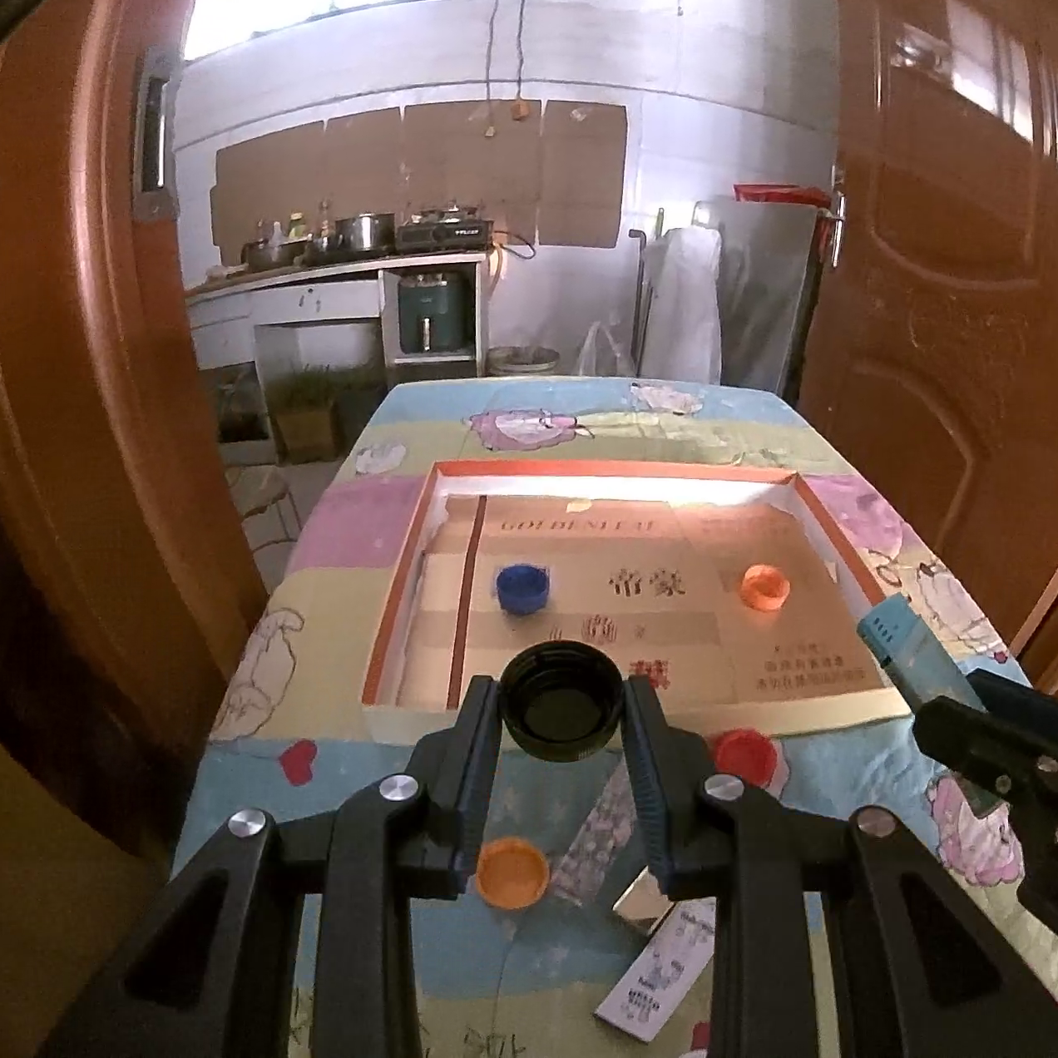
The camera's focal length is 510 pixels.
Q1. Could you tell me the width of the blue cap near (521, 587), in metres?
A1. Maybe 0.032 metres.

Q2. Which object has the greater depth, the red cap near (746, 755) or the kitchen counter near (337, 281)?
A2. The kitchen counter sits farther back.

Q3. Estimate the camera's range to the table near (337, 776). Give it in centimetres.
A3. It's 20.7 centimetres away.

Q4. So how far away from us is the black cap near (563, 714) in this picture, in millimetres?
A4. Around 122 millimetres.

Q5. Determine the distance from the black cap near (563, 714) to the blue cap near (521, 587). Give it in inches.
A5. Somewhere around 6.8 inches.

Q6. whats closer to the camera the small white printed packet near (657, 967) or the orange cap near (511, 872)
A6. The nearer one is the small white printed packet.

